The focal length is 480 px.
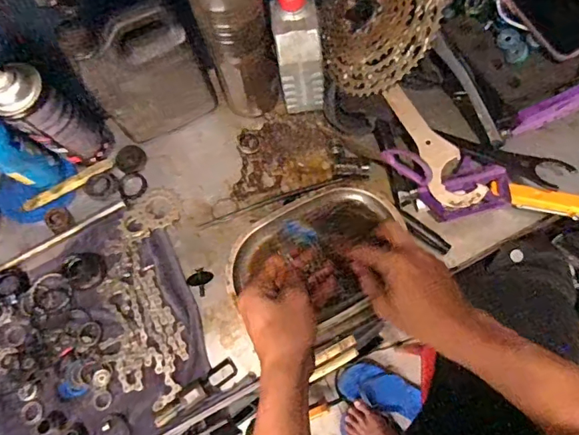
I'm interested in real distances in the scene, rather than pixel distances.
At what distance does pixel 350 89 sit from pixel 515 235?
0.280 metres

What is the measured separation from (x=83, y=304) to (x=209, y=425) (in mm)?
315

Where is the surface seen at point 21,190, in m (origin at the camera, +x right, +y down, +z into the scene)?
(-0.351, -0.036, 0.666)

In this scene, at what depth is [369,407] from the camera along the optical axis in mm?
1256

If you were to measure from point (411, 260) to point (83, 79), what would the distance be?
39.7cm

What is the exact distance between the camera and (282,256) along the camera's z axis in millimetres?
521

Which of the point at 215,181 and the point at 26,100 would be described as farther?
the point at 215,181

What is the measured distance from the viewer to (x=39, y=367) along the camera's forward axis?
23.48 inches

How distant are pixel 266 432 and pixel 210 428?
430mm

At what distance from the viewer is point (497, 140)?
584 millimetres

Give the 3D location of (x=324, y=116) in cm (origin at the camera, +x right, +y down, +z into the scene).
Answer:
(4.9, -13.9, 65.1)

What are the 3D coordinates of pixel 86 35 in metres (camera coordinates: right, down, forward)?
(-0.207, -0.187, 0.504)

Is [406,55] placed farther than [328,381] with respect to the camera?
No

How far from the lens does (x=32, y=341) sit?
2.000 ft

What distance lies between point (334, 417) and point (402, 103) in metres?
0.971

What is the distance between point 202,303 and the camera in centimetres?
59.4

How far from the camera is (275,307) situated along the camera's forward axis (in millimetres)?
452

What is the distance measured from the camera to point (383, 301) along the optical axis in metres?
0.477

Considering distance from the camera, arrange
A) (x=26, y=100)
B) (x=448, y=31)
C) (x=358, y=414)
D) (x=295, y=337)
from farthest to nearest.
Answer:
(x=358, y=414)
(x=448, y=31)
(x=26, y=100)
(x=295, y=337)

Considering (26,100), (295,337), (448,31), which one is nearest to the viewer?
(295,337)

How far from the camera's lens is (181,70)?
57.9 cm

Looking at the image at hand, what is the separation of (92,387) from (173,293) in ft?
0.437

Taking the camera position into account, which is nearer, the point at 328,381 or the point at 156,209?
the point at 156,209
